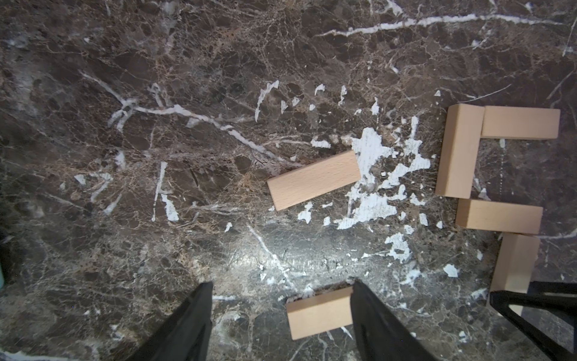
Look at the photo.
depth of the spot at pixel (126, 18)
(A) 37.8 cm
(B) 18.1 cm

(B) 18.1 cm

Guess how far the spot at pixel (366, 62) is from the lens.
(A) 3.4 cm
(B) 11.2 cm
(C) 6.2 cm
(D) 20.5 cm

(D) 20.5 cm

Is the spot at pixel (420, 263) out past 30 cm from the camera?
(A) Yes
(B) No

(B) No

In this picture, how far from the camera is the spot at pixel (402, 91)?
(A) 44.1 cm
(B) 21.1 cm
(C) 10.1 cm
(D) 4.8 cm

(B) 21.1 cm

